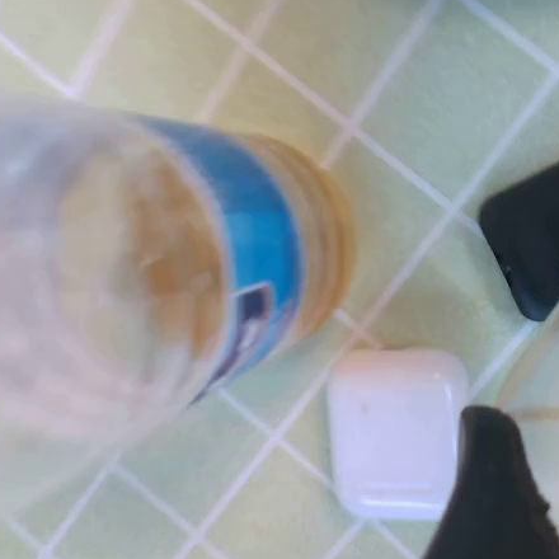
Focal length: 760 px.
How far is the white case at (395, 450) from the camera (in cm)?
23.4
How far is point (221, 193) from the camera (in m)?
0.144
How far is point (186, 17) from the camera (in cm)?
23.9
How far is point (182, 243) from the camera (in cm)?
12.8
